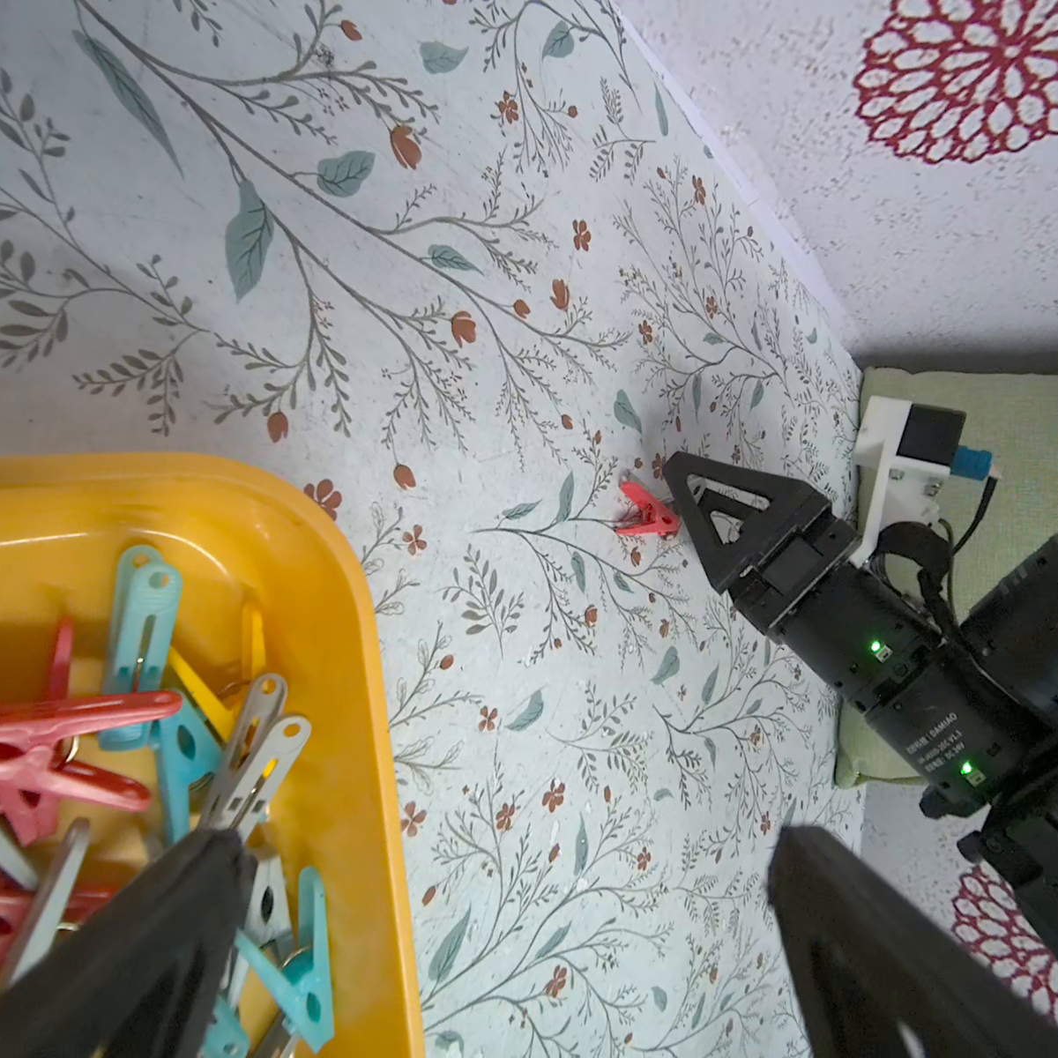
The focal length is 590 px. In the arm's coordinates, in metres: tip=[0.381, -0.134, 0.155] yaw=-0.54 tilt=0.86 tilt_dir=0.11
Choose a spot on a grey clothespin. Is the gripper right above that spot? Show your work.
Grey clothespin: at (266, 743)
Where the gripper would land: (231, 689)
Offset right in the image ≈ 0.002 m
Offset up in the image ≈ -0.011 m
Image right, in the arm's axes = (cos(yaw), sin(yaw)) = (cos(-0.54), sin(-0.54)) = (0.858, -0.514)
Image up, in the arm's axes = (-sin(yaw), cos(yaw)) = (0.514, 0.858)
Move = offset right × image right + offset up × image up = 0.002 × (0.858, -0.514) + (-0.011) × (0.514, 0.858) = (-0.004, -0.010) m
Target = tip + move = (0.381, -0.134) + (-0.004, -0.010) = (0.377, -0.144) m
Distance to move = √((-0.004)² + (-0.010)²) = 0.011 m
Lined up (within 0.02 m)? 0.011 < 0.02, so yes
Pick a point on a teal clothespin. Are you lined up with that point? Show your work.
Teal clothespin: at (301, 986)
Where the gripper would land: (231, 689)
Offset right in the image ≈ 0.018 m
Offset up in the image ≈ -0.095 m
Image right, in the arm's axes = (cos(yaw), sin(yaw)) = (cos(-0.54), sin(-0.54)) = (0.858, -0.514)
Image up, in the arm's axes = (-sin(yaw), cos(yaw)) = (0.514, 0.858)
Move = offset right × image right + offset up × image up = 0.018 × (0.858, -0.514) + (-0.095) × (0.514, 0.858) = (-0.033, -0.091) m
Target = tip + move = (0.381, -0.134) + (-0.033, -0.091) = (0.348, -0.225) m
Distance to move = √((-0.033)² + (-0.091)²) = 0.097 m
Lined up (within 0.02 m)? 0.097 ≥ 0.02, so no
